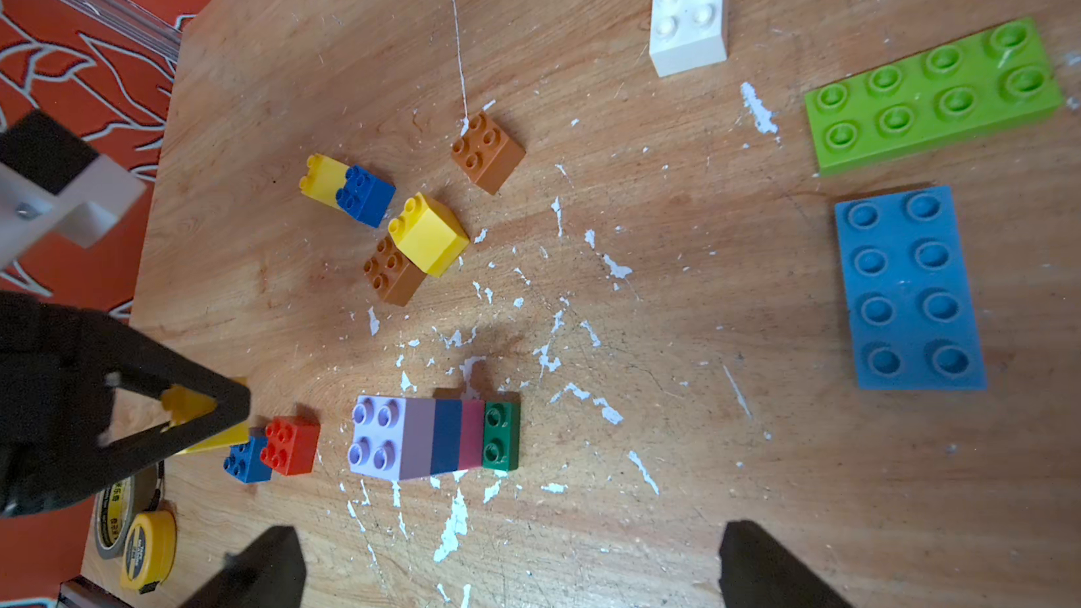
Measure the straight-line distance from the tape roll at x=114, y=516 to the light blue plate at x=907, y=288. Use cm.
Around 67.2 centimeters.

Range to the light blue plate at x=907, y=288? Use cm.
Around 15.1 centimeters.

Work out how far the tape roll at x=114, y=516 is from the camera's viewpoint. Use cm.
Around 46.5 centimeters.

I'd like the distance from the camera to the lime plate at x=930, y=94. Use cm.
Around 15.8 centimeters.

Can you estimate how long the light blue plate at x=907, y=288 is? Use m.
Around 0.064 meters.

